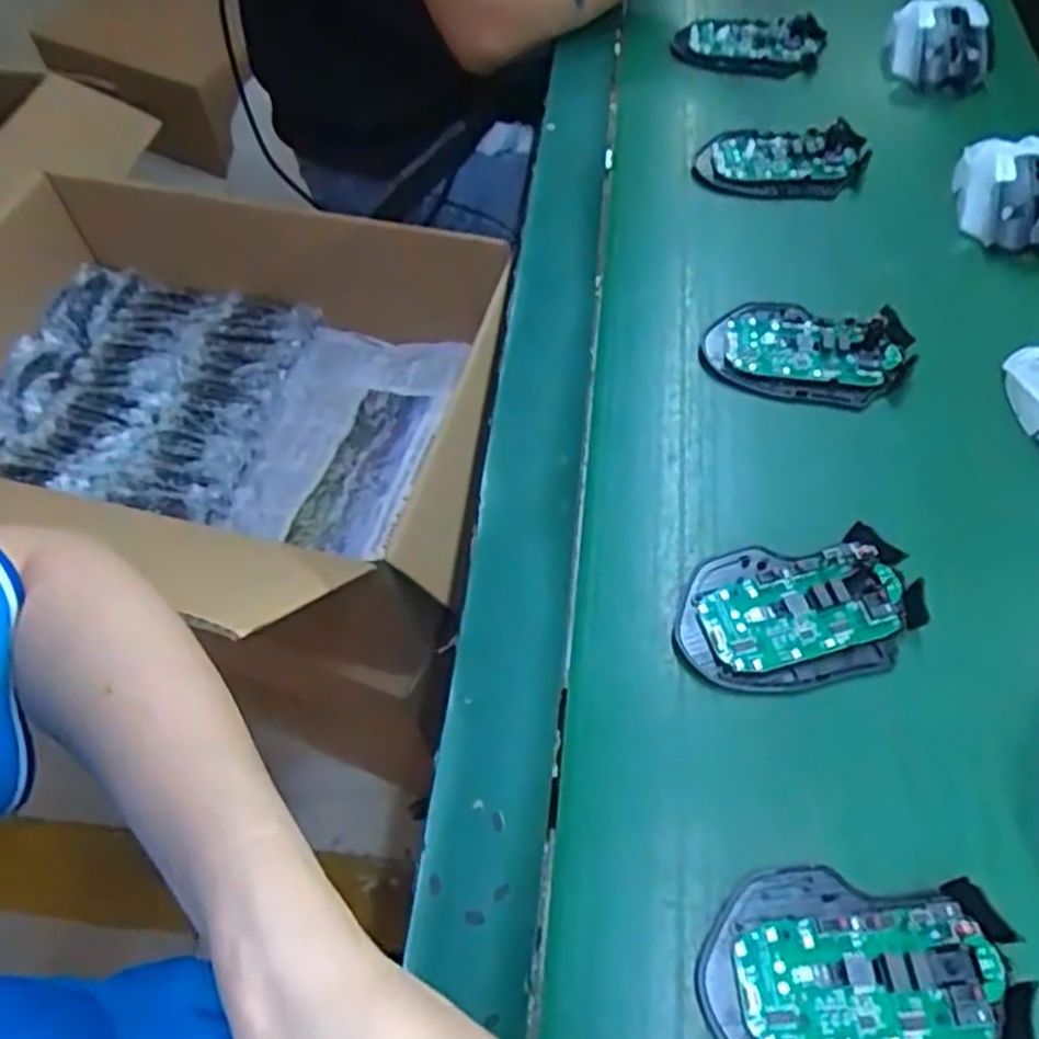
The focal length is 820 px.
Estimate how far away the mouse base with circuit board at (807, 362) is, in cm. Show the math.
Endpoints: (699, 351), (917, 358)
Physical size: about 12.7 cm
Size in the image = sqrt((917 - 699)^2 + (358 - 351)^2) = 218 px
Depth = focal length * physical size / size in the image = 820 * 12.7 / 218 = 47.8 cm
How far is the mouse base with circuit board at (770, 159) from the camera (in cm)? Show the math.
Endpoints: (692, 175), (871, 154)
Physical size: about 12.7 cm
Size in the image = sqrt((871 - 692)^2 + (175 - 154)^2) = 180 px
Depth = focal length * physical size / size in the image = 820 * 12.7 / 180 = 57.9 cm
